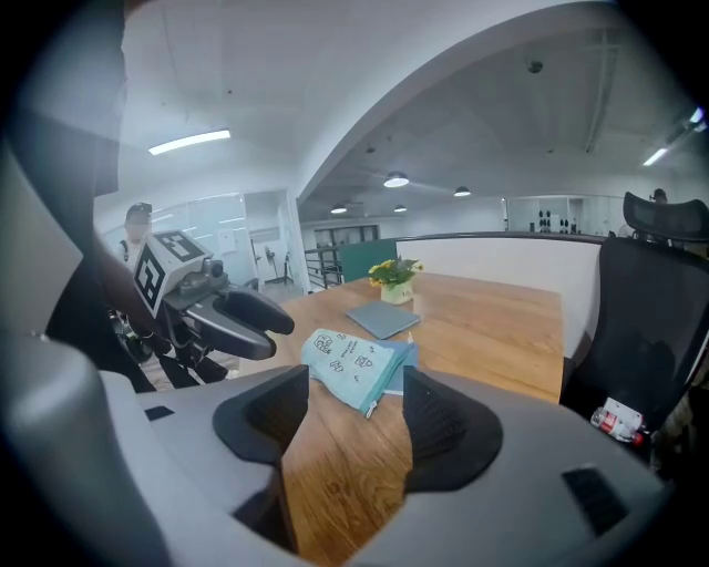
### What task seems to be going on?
Handling a light blue zippered pouch with grippers

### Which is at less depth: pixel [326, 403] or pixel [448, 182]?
pixel [326, 403]

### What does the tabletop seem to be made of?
Wood

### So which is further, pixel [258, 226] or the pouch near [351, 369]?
pixel [258, 226]

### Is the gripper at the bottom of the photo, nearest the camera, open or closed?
It is open, with a gap between its two fingers.

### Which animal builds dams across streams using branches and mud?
The beaver

